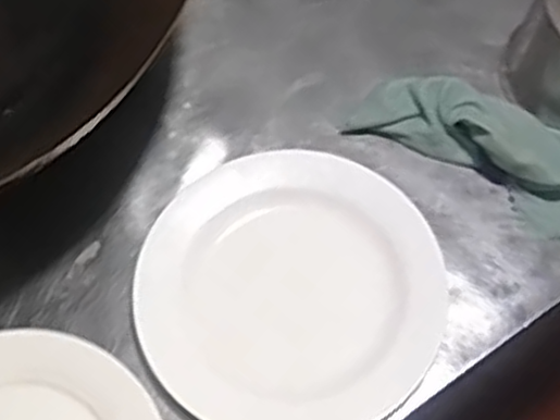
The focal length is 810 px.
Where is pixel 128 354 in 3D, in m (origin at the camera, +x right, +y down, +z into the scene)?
(-0.135, 0.129, 0.712)

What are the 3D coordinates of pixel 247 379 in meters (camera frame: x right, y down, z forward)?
(-0.028, 0.146, 0.682)

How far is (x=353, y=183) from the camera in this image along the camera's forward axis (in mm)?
763

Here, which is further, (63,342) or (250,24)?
(250,24)

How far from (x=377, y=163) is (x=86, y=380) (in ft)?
1.123

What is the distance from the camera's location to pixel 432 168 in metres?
0.794

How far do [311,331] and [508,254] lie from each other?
8.06 inches

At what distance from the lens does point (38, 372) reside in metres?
0.669

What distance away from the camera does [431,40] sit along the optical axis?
2.906 ft

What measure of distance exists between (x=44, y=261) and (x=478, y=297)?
0.433 m

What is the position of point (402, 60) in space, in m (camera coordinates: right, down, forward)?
(0.130, -0.156, 0.874)

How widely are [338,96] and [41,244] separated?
33.8 centimetres

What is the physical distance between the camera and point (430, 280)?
2.431ft

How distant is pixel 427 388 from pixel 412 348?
0.039 meters

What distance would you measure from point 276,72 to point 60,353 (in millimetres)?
373

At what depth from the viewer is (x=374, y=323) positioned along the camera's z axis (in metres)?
0.727

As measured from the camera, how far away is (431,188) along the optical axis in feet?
2.572

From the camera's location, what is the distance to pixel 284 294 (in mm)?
723

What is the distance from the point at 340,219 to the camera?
29.61 inches
